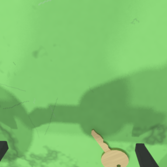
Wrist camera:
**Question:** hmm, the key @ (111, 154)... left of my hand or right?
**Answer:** right

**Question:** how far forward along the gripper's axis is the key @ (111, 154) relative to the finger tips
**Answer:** 0.012 meters

